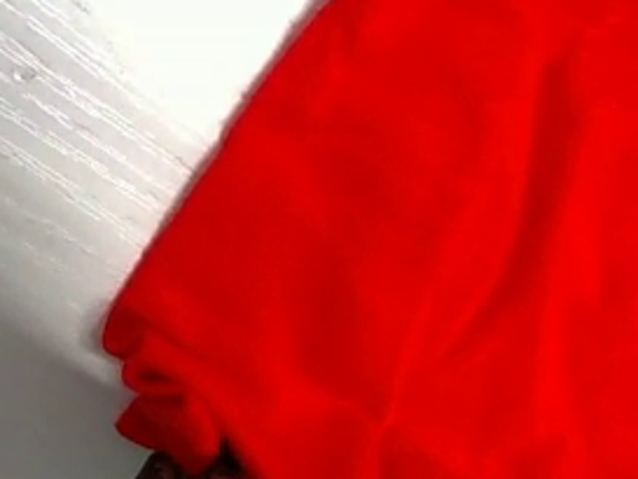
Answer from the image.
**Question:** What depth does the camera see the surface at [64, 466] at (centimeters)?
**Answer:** It's about 13.7cm away.

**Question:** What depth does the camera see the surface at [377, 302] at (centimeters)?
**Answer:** It's about 14.0cm away.

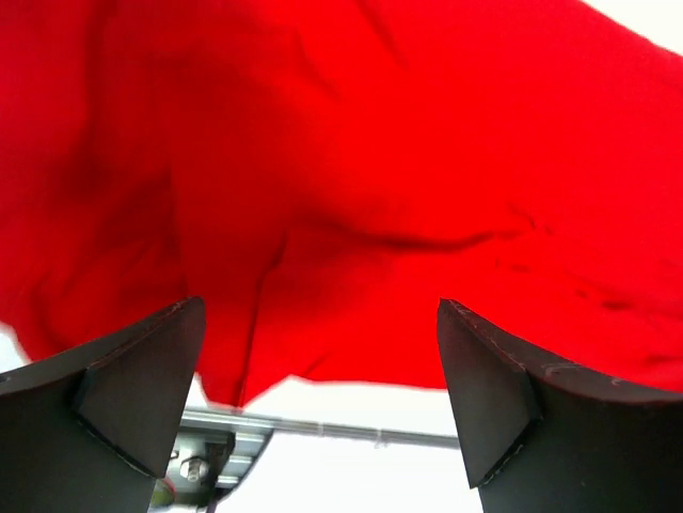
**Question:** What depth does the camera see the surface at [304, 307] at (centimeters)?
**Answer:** It's about 24.0cm away.

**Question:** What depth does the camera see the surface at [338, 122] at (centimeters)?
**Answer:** It's about 18.3cm away.

